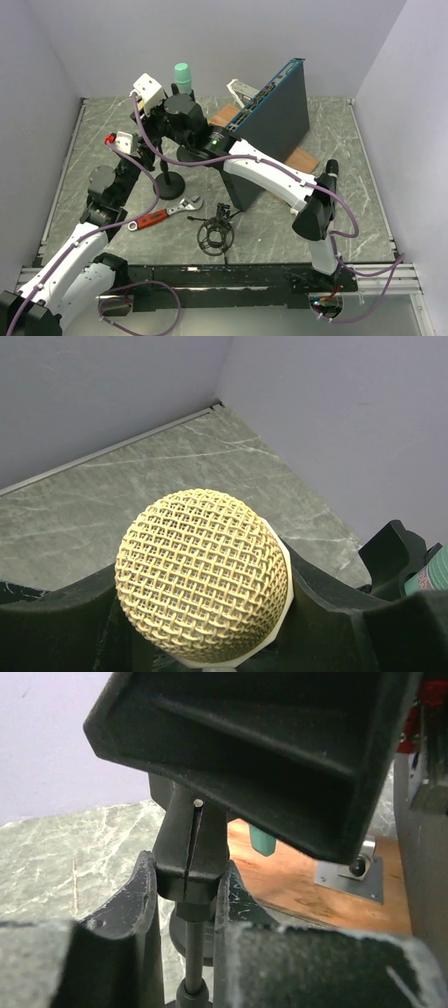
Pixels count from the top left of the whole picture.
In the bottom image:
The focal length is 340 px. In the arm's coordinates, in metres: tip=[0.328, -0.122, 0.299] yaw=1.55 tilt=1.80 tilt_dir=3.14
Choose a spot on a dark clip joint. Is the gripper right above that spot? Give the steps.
Dark clip joint: pixel (191, 861)
Going straight down, the gripper lands at: (196, 863)
Gap right in the picture ≈ -0.002 m
Gap up in the picture ≈ -0.024 m
Picture right, in the arm's axes = (cos(yaw), sin(yaw)) = (cos(1.55), sin(1.55)) = (0.021, 1.000)
Picture up, in the arm's axes = (-sin(yaw), cos(yaw)) = (-1.000, 0.021)
Move = gap right × picture right + gap up × picture up = -0.002 × (0.021, 1.000) + (-0.024) × (-1.000, 0.021) = (0.024, -0.003) m
Target = tip + move = (0.328, -0.122) + (0.024, -0.003) = (0.352, -0.125) m
Distance to move = √(0.024² + (-0.003)²) = 0.024 m
Lined up (within 0.02 m)? 0.024 ≥ 0.02, so no
